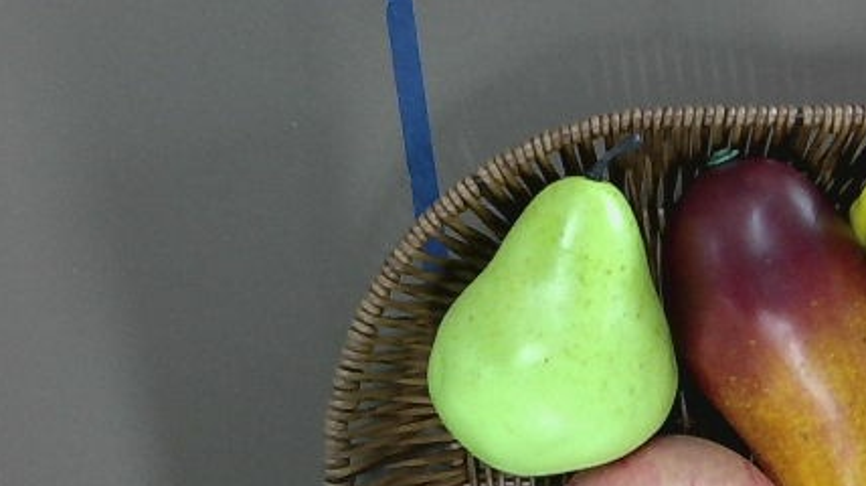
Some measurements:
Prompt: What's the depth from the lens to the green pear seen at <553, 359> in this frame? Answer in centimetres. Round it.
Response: Around 27 cm.

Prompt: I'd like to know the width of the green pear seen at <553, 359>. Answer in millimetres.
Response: Around 73 mm.

